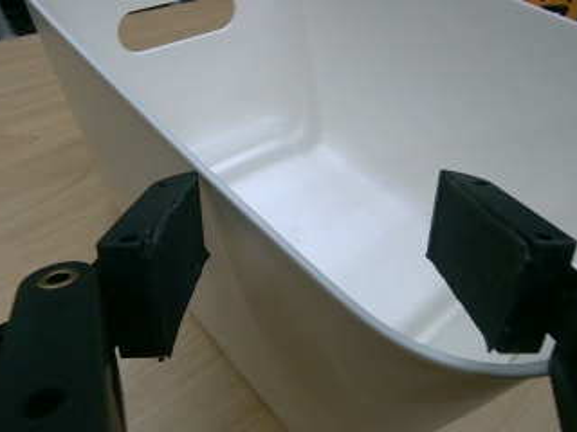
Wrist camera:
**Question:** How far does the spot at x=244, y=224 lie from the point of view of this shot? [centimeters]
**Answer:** It's roughly 9.8 centimeters from the lens.

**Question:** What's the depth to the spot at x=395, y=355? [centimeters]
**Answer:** It's roughly 7.7 centimeters from the lens.

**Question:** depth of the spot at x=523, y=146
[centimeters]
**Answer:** I'd estimate 23.4 centimeters.

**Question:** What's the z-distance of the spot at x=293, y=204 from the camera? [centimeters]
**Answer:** About 28.1 centimeters.

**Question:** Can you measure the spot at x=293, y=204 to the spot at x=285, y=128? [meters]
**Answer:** Roughly 0.081 meters in a straight line.

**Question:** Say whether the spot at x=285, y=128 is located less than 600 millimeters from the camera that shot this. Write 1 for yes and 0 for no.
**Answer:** 1

